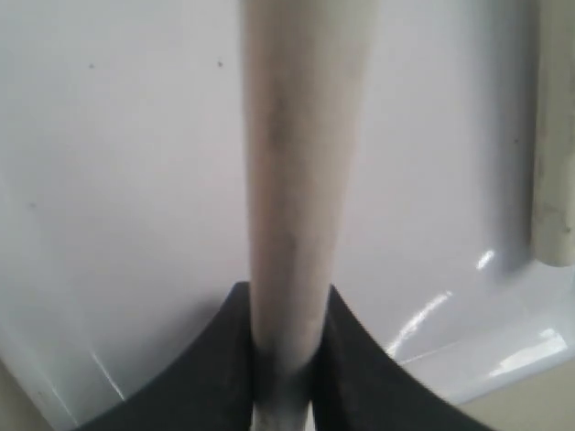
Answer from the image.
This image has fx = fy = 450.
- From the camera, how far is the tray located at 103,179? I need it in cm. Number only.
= 10.6
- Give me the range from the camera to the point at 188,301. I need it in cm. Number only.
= 12.7
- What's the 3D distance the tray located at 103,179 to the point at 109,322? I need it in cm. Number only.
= 4.1
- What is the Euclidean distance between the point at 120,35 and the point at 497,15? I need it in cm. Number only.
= 9.1
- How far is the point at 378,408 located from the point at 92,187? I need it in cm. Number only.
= 7.9
